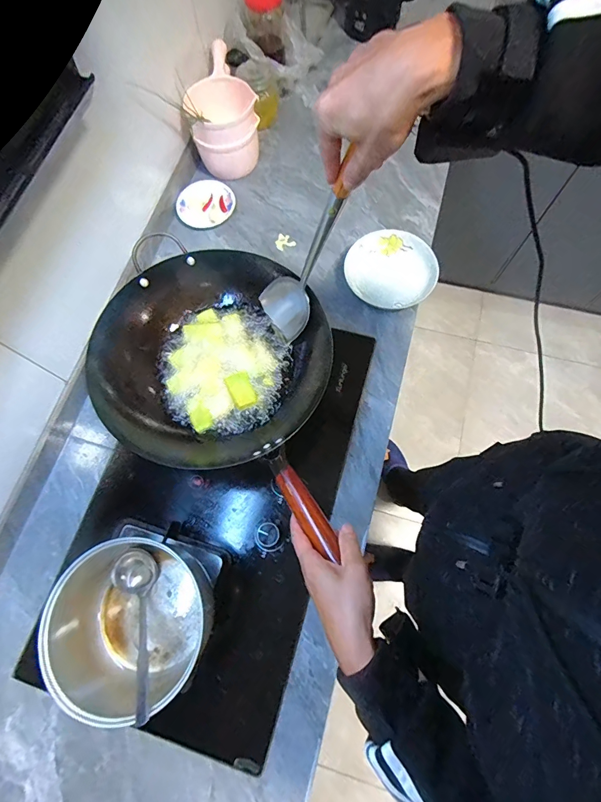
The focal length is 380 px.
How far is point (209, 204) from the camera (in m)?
0.866
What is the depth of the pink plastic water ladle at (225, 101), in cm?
85.9
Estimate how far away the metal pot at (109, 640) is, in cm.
52.3
